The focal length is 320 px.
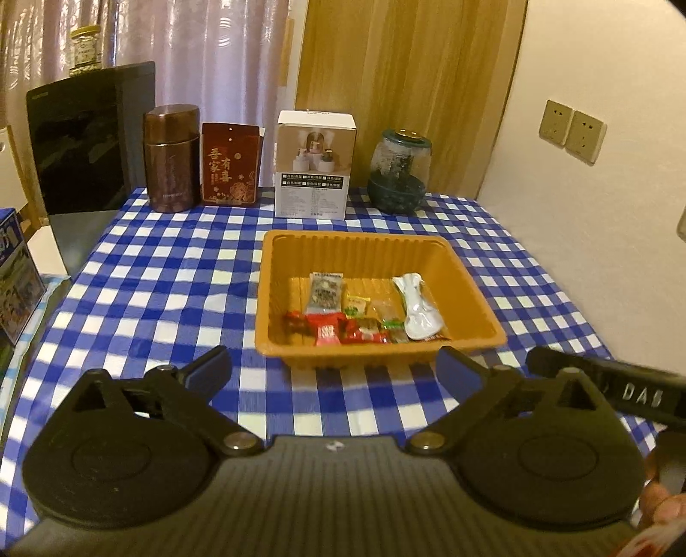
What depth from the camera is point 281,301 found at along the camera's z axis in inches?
16.03

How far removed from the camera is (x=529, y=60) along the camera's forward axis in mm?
535

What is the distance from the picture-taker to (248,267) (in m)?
0.468

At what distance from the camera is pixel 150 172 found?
1.655 feet

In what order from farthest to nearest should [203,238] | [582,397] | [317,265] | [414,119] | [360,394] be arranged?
1. [414,119]
2. [203,238]
3. [317,265]
4. [360,394]
5. [582,397]

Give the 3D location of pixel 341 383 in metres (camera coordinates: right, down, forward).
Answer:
(0.008, 0.123, 0.337)

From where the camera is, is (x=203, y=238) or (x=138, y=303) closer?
(x=138, y=303)

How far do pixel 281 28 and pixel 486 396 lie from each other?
4.934 ft

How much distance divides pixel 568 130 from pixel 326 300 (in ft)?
1.944

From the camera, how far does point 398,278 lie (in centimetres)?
47.3

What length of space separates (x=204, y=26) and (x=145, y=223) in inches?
45.58

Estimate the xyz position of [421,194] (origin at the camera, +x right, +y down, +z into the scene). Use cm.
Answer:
(18.3, -16.1, 64.3)

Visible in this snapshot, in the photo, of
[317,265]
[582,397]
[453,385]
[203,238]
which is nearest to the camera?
[582,397]

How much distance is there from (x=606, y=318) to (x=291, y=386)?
55.0cm

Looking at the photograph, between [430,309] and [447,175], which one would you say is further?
[447,175]

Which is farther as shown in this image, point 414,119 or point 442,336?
point 414,119

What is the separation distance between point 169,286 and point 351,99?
1.666 ft

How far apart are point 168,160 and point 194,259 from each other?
0.204m

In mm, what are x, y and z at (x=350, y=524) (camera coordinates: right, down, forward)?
(3, 40, 39)

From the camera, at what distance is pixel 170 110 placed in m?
0.473

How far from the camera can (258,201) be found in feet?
2.104

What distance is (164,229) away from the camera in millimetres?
513

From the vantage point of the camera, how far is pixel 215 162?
541mm
